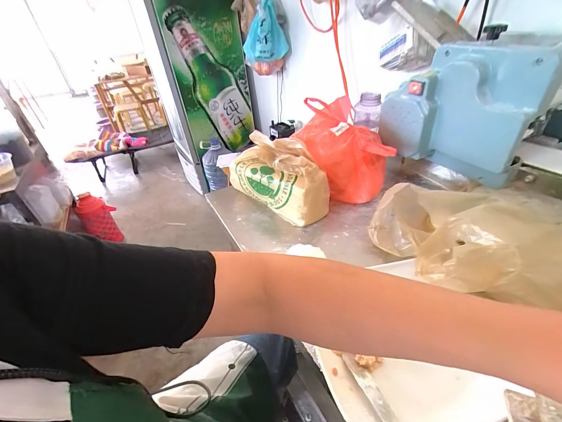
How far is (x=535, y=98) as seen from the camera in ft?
1.61

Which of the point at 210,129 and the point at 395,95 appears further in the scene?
the point at 210,129

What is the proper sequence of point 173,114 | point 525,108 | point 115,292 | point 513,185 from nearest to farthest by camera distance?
point 115,292 → point 525,108 → point 513,185 → point 173,114

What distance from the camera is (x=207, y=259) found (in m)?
0.23

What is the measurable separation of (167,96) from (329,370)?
85.81 inches

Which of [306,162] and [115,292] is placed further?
[306,162]

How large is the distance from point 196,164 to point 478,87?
5.851 feet

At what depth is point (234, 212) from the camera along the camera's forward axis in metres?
0.67

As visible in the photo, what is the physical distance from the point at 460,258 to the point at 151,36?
6.269ft

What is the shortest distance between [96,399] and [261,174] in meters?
0.49

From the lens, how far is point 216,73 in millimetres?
1817

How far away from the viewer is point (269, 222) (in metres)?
0.63

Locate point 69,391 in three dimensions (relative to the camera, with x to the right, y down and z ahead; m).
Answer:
(-0.135, 0.115, 0.175)

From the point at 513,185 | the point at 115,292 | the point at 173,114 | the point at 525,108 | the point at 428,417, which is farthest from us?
the point at 173,114

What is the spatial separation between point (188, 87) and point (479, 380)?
6.017 ft

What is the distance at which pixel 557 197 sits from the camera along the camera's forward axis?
1.855 ft

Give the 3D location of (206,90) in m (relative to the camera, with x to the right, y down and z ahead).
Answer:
(-0.450, -0.728, 1.664)

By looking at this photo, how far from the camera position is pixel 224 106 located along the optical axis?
1.91 metres

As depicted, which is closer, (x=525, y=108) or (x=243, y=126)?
(x=525, y=108)

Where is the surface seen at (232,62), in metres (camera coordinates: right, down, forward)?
(-0.319, -0.977, 1.801)

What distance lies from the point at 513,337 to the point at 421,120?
60.5cm

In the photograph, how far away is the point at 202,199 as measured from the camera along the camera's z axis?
2247mm

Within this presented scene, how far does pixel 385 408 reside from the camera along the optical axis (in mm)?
309
